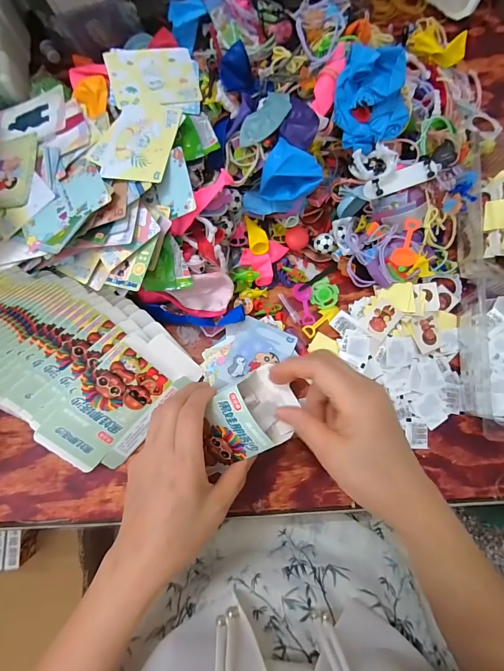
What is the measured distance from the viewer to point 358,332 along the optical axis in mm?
370

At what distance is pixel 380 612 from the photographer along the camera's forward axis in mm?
311

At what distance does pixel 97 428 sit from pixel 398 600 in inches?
13.65

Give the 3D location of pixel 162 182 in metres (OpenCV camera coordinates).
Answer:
(-0.085, -0.145, 0.321)

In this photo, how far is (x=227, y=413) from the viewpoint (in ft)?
0.971

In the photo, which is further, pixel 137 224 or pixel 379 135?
pixel 379 135

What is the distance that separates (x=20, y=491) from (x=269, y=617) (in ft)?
0.875

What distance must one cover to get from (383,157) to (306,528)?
41.2 cm

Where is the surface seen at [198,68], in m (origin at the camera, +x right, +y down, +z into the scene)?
(-0.057, -0.284, 0.360)

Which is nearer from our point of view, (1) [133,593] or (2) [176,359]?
(1) [133,593]

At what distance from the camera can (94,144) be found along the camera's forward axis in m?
0.331

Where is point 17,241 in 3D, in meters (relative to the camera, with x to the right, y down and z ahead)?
(-0.217, -0.087, 0.313)

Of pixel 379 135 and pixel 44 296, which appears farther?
pixel 379 135

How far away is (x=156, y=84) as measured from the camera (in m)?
0.346

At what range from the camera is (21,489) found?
33.7 centimetres

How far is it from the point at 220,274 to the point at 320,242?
11.6 cm

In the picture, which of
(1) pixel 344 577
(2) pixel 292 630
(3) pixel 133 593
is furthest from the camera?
(1) pixel 344 577

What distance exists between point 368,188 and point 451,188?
93mm

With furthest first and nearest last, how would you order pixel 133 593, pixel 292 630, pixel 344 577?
pixel 344 577, pixel 292 630, pixel 133 593

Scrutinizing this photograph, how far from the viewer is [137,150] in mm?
321

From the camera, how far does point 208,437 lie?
310mm

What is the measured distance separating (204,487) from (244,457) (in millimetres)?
48

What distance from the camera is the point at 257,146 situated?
1.081 feet
